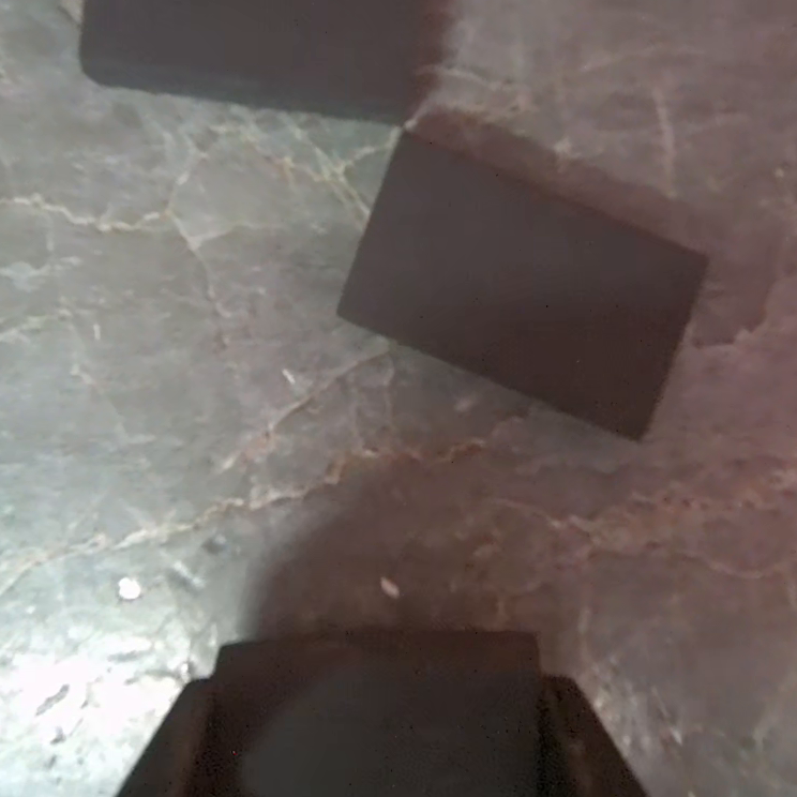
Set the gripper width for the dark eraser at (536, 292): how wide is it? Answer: 0.024 metres
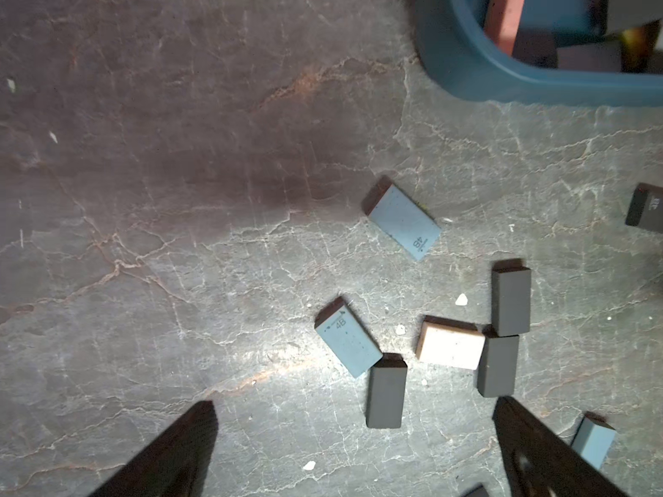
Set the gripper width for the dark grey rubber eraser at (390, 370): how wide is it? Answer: 0.026 metres
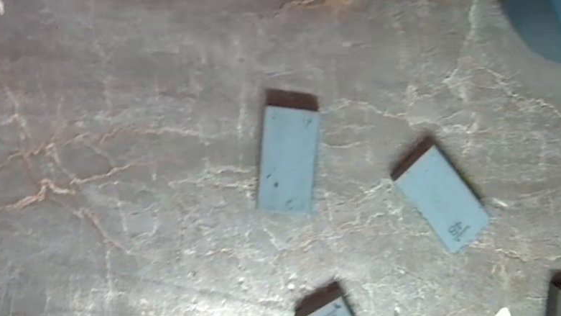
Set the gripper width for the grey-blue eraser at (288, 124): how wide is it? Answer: 0.024 metres
